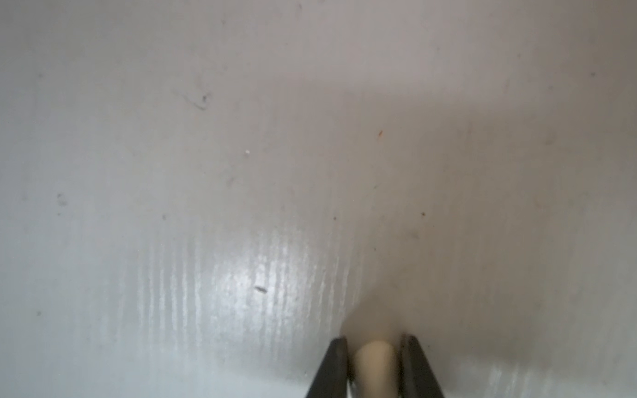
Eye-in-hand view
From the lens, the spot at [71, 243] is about 10 cm away.
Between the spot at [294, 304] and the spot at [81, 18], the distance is 9 cm.
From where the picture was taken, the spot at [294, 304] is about 10 cm away.
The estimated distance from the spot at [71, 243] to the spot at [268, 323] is 6 cm.
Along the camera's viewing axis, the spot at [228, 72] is 9 cm out.
